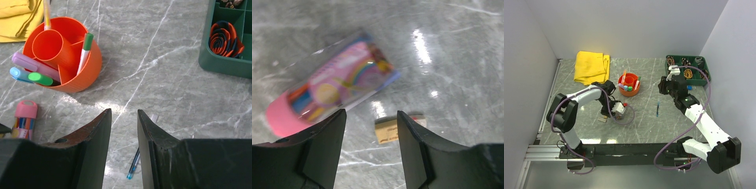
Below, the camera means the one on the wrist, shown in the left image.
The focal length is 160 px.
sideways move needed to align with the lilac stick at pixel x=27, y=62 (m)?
0.190 left

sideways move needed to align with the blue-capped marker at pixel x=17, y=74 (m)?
0.175 left

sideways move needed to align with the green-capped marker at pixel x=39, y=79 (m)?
0.144 left

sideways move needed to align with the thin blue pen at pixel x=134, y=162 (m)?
0.016 right

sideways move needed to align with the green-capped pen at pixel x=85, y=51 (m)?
0.078 left

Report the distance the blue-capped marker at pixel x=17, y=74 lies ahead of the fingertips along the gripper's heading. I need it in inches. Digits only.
3.9

